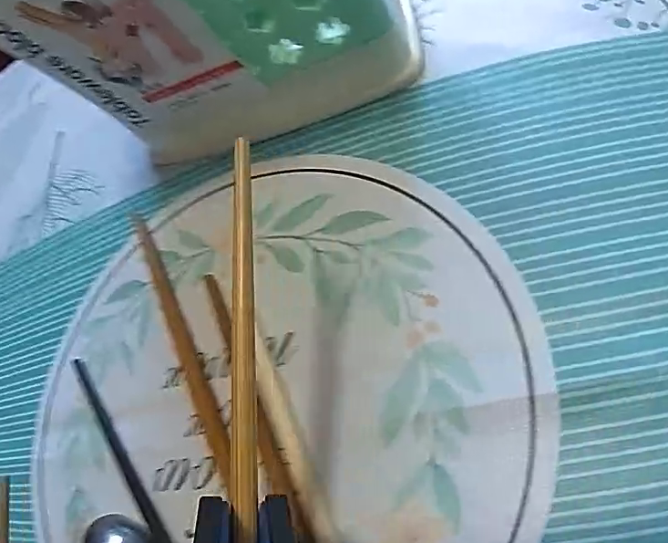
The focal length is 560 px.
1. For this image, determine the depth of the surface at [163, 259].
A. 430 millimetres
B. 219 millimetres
B
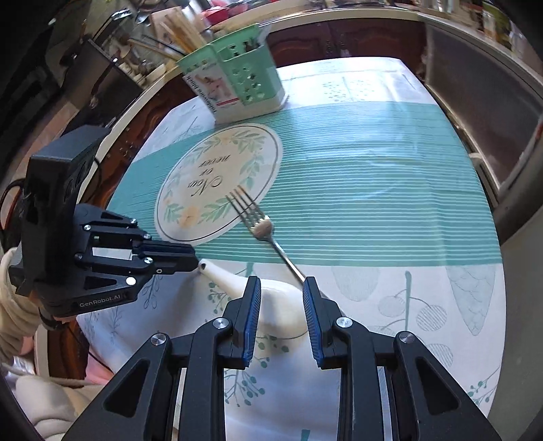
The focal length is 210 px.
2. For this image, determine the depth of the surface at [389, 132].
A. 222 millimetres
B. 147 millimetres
A
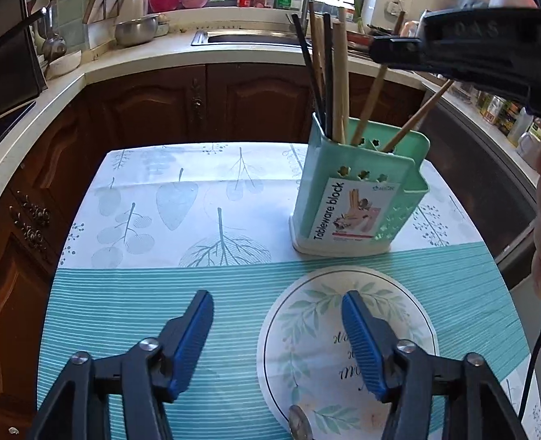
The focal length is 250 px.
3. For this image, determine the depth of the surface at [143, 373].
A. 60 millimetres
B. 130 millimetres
A
